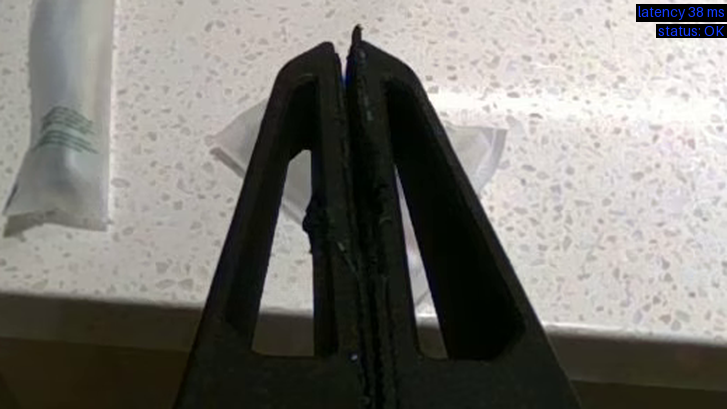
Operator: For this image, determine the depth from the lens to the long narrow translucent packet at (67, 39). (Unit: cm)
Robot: 33.9 centimeters, roughly.
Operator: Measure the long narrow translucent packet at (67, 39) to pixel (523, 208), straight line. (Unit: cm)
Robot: Roughly 18.1 centimeters in a straight line.
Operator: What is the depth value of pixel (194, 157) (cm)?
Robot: It's about 33.1 centimeters away.
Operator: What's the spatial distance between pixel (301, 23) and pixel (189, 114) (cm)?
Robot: Best guess: 6.5 centimeters.
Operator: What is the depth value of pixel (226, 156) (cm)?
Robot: The camera is 33.1 centimeters from pixel (226, 156).
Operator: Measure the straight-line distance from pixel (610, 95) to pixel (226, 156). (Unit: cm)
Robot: 14.8 centimeters or so.
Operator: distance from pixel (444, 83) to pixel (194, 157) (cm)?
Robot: It comes to 10.1 centimeters.
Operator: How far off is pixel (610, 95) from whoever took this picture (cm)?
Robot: Roughly 35.7 centimeters from the viewpoint.
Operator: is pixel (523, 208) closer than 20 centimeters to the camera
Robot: no
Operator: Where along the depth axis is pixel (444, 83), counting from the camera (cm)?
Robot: I'd say 35.6 centimeters.
